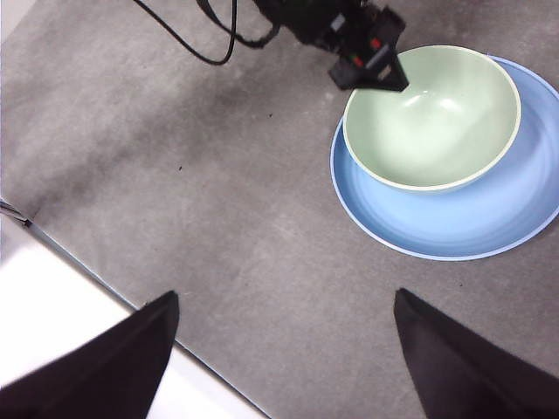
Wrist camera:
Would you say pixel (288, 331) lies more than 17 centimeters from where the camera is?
yes
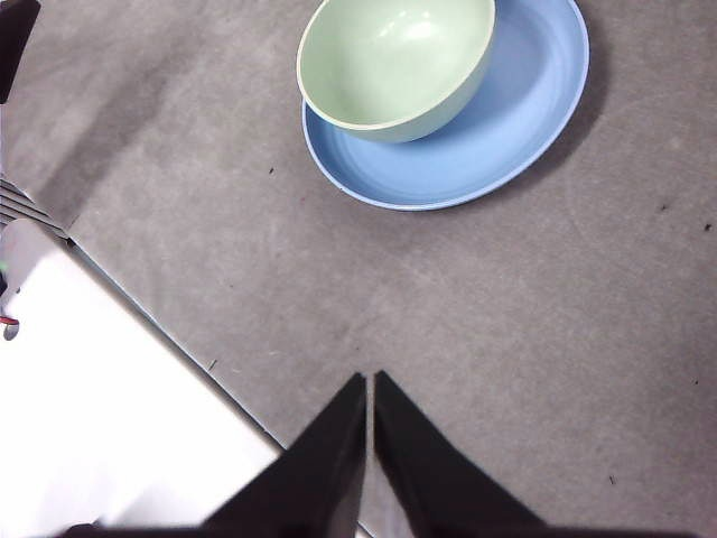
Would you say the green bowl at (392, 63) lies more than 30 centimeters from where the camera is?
yes
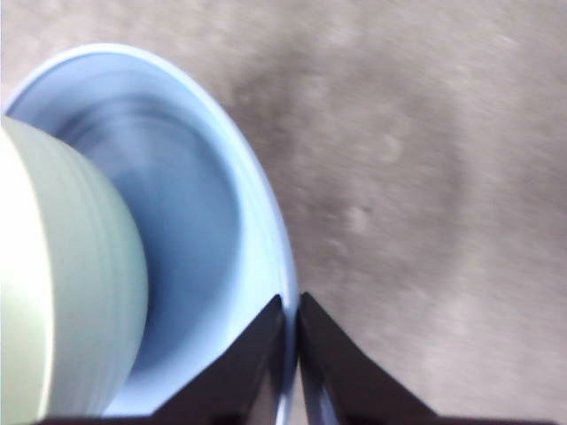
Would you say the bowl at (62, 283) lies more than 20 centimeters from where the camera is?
no
